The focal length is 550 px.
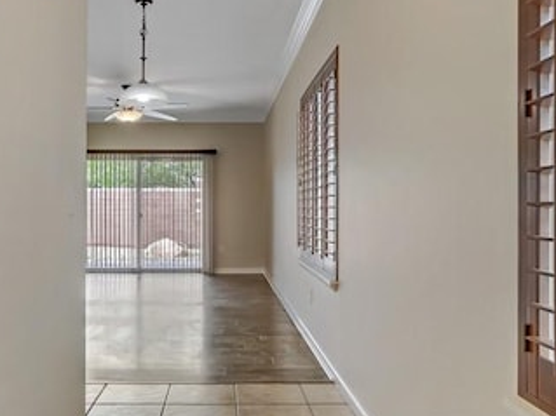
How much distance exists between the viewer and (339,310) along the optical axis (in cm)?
350

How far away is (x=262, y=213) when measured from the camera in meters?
9.60

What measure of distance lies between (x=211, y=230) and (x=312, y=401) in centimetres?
657

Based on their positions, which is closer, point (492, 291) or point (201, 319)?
point (492, 291)

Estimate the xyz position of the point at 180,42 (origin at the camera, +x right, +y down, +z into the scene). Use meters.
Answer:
(-0.95, -1.59, 5.22)

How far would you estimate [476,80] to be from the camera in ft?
5.48

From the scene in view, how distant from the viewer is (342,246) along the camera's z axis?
3445mm

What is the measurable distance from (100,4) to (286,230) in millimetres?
3287

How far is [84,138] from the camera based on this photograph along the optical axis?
2257 mm

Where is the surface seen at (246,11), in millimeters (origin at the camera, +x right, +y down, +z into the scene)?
(-267, -1599, 4468)

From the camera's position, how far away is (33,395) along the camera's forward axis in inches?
63.3

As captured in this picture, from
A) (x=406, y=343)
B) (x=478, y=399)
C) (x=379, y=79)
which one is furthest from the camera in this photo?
(x=379, y=79)

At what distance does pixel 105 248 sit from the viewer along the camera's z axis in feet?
30.9

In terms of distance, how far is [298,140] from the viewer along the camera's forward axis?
5398mm

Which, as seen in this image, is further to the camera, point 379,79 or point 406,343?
point 379,79

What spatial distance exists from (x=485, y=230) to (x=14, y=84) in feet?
4.51

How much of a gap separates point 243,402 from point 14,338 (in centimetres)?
193

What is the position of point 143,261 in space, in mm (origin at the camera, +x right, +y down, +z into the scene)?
(-2389, 954, 9535)

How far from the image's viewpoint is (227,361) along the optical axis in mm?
4033

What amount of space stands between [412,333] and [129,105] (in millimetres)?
4414

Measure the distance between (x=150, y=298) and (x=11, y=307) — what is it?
5.53 meters

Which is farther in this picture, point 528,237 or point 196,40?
point 196,40

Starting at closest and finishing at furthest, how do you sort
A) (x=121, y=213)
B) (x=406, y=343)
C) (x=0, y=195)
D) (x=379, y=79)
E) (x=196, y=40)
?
(x=0, y=195), (x=406, y=343), (x=379, y=79), (x=196, y=40), (x=121, y=213)
